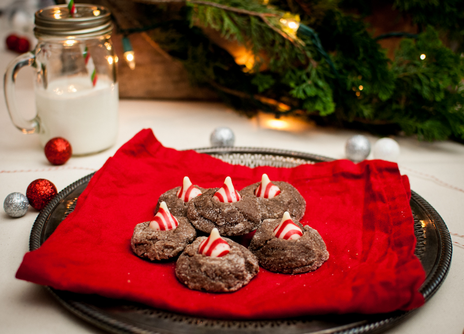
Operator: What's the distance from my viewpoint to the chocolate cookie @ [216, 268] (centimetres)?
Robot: It's about 43.5 centimetres away.
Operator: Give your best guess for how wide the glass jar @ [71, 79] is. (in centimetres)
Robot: Looks like 11.0 centimetres.
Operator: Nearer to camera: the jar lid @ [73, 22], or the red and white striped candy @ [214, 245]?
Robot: Looks like the red and white striped candy.
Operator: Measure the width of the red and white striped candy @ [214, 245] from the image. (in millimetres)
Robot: Just about 21 millimetres.
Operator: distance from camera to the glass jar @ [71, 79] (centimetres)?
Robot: I'd say 62.4 centimetres.
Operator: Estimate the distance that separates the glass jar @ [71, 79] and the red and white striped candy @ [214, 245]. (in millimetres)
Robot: Roughly 271 millimetres in a straight line.
